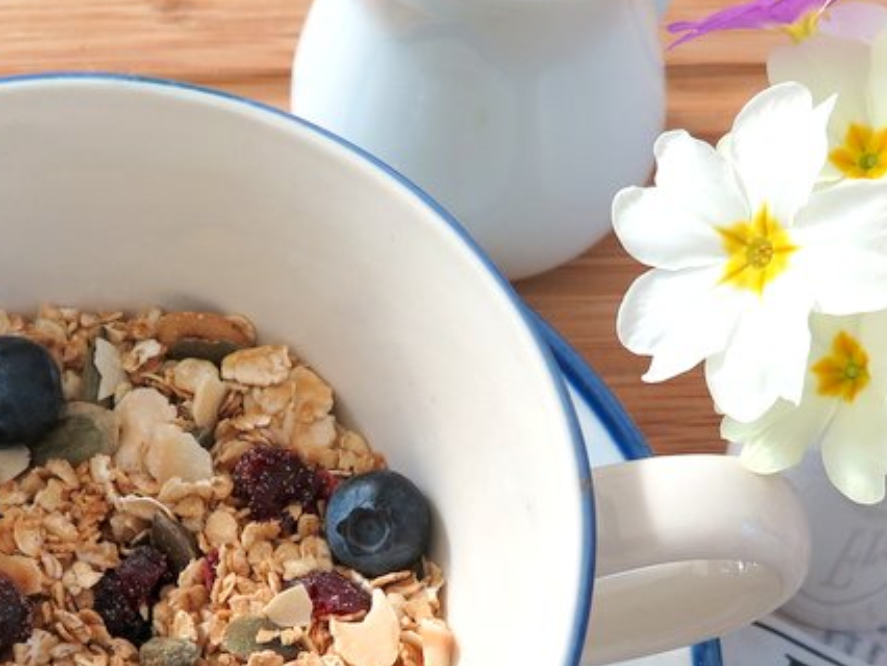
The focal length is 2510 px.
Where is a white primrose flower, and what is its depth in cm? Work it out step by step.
Location: (752, 250)
Edges: (661, 379), (827, 100)
Apparent size = √((827 − 661)² + (379 − 100)²) = 325 px
Physical size ≈ 3.8 cm
Depth = focal length × physical size ÷ apparent size = 2510 × 3.8 ÷ 325 = 29.3 cm
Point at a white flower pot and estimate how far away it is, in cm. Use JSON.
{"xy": [869, 550], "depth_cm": 35.9}
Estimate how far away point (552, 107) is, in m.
0.357
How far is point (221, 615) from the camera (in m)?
0.326
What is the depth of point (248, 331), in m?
0.345
